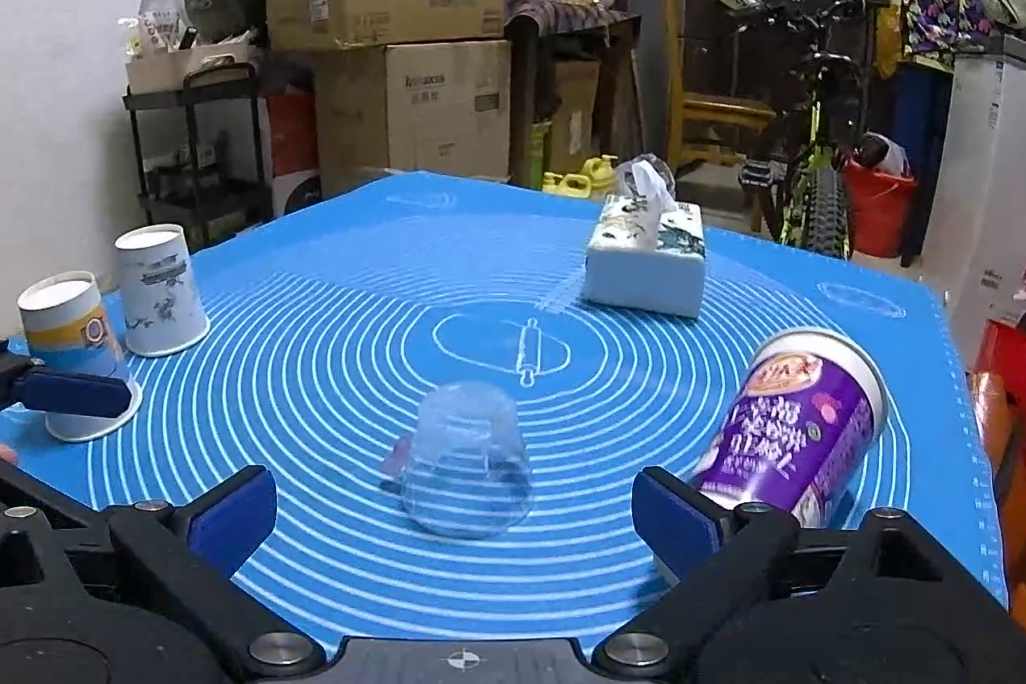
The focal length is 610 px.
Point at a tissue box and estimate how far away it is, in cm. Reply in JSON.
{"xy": [624, 275], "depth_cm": 43.6}
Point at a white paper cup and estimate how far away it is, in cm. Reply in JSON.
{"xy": [166, 319], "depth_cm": 38.6}
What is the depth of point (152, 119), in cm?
125.1
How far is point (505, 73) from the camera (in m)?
1.331
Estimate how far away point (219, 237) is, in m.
1.262
